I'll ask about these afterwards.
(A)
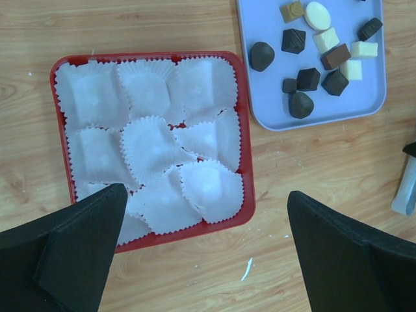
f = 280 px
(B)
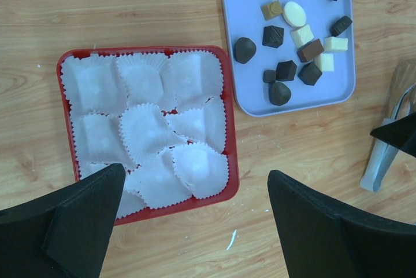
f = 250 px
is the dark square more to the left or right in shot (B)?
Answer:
Right.
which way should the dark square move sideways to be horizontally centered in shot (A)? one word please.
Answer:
Left.
